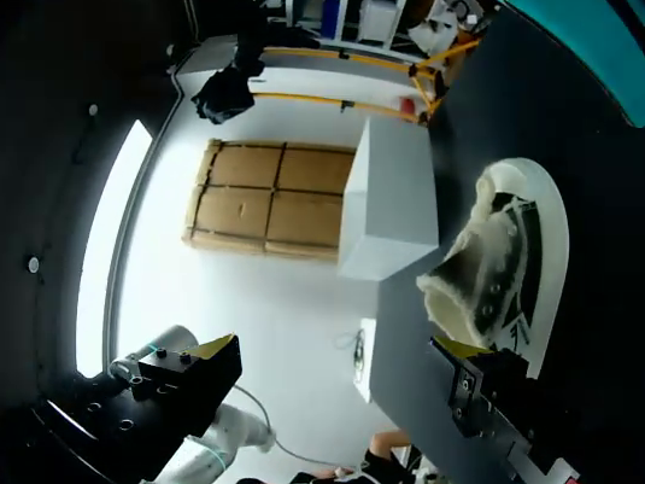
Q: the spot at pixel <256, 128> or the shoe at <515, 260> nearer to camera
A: The shoe at <515, 260>.
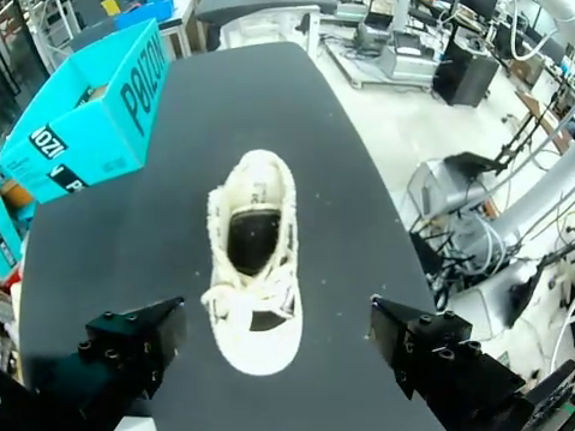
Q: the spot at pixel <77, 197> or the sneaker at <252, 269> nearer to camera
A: The sneaker at <252, 269>.
